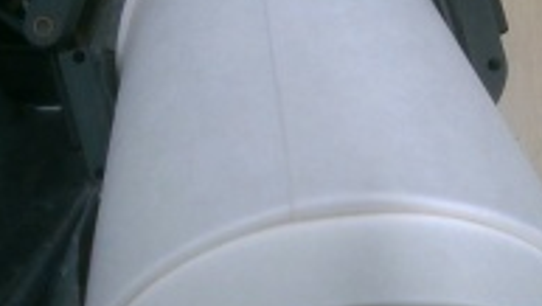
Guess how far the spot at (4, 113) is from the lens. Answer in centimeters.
About 37.0 centimeters from the camera.

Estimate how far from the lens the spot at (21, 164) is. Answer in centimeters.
35.0 centimeters from the camera.

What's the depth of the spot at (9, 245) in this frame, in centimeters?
Its depth is about 7.6 centimeters.

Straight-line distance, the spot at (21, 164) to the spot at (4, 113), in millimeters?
That's roughly 40 millimeters.

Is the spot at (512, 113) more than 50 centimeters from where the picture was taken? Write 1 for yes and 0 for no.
0

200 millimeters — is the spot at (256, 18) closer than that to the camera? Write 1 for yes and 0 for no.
1

